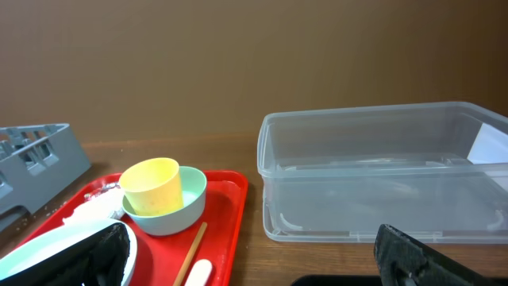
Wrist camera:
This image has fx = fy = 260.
In the real scene, the wooden chopstick at x=196, y=241 and the bowl at x=164, y=225 are separated by 2 in, point to point.
The distance between the camera and the yellow cup comes out to 12 in.
From the lens, the wooden chopstick is about 13 in away.
The photo places the bowl at x=164, y=225 at a depth of 13 in.
